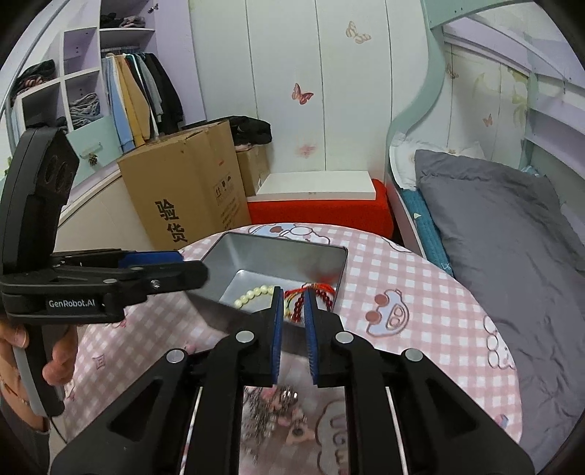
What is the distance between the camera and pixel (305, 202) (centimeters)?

114.2 cm

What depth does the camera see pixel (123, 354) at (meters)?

0.197 m

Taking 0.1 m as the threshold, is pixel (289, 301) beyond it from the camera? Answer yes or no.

Yes

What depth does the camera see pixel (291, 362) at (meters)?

0.194 m

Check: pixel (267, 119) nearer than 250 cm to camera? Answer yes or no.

Yes

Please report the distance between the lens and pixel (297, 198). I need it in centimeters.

117.1 cm

